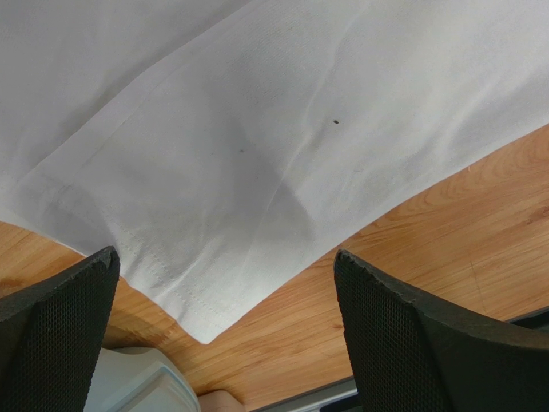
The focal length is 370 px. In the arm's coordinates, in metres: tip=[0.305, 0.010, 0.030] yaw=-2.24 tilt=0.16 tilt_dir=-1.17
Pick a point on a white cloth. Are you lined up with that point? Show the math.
White cloth: pixel (197, 132)
Spot straight below the gripper: (221, 218)
Error right in the image: about -0.008 m
Error up in the image: about 0.044 m
Image right, in the arm's axes = (cos(yaw), sin(yaw)) = (cos(-2.24), sin(-2.24)) = (-0.620, -0.784)
Image up, in the arm's axes = (-sin(yaw), cos(yaw)) = (0.784, -0.620)
Move = error right * image right + error up * image up = -0.008 * (-0.620, -0.784) + 0.044 * (0.784, -0.620) = (0.039, -0.021) m
Goal = tip + move = (0.305, 0.010) + (0.039, -0.021) = (0.344, -0.011) m
Length of the move = sqrt(0.039^2 + (-0.021)^2) = 0.044 m
Lined up (within 0.02 m)? 0.044 >= 0.02, so no
